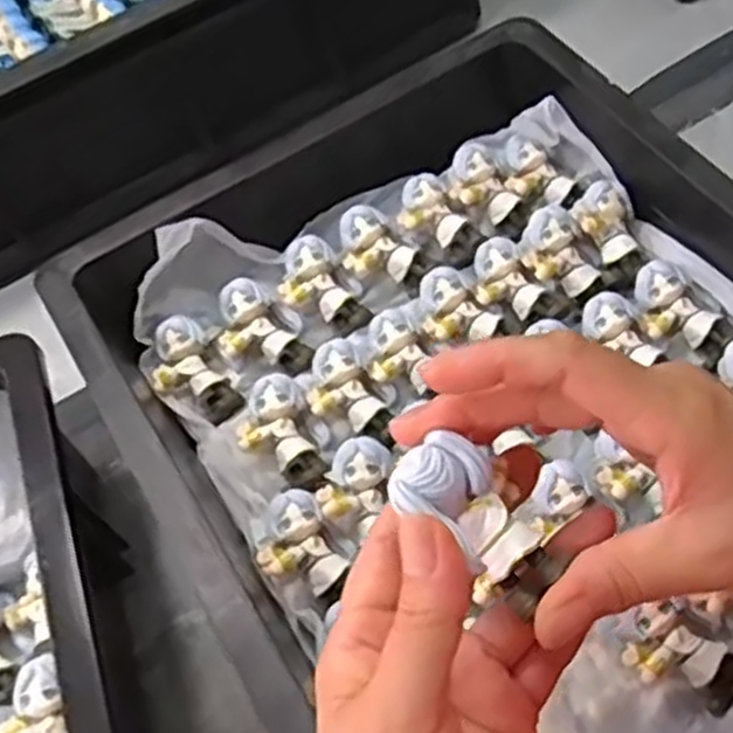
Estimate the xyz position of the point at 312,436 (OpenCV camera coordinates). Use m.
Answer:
(-0.024, 0.037, 0.471)

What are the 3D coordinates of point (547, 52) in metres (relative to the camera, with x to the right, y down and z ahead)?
(0.105, -0.177, 0.509)

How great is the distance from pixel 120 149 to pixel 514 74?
25.6 centimetres

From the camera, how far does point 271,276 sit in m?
0.532

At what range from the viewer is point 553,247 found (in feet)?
1.593

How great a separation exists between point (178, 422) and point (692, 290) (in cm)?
27.8

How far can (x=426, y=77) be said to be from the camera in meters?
0.528

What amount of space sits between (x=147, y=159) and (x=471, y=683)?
45.4cm

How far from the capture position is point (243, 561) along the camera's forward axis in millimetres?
427

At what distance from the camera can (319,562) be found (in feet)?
1.356

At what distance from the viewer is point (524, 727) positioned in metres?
0.273

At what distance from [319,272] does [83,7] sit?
34.3 centimetres

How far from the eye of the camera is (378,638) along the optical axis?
0.263 meters

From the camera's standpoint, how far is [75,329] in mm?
464

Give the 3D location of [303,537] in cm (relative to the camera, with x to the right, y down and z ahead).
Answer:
(-2.6, 7.8, 41.8)

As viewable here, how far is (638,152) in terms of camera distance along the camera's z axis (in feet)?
1.527

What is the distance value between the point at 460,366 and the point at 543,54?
12.31 inches
